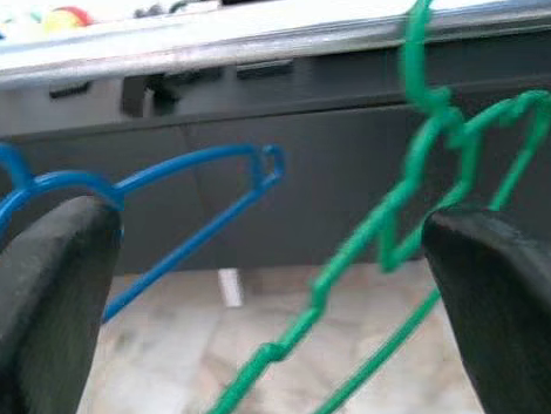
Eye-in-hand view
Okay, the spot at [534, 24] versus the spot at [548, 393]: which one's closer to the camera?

The spot at [548, 393].

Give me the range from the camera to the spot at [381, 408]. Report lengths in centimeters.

91.6 centimeters.

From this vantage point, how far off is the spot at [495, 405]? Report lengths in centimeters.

8.1 centimeters.

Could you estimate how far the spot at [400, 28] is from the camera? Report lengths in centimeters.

15.3 centimeters.

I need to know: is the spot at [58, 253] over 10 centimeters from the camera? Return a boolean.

False

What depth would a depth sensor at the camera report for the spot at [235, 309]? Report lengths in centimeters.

111.7 centimeters.

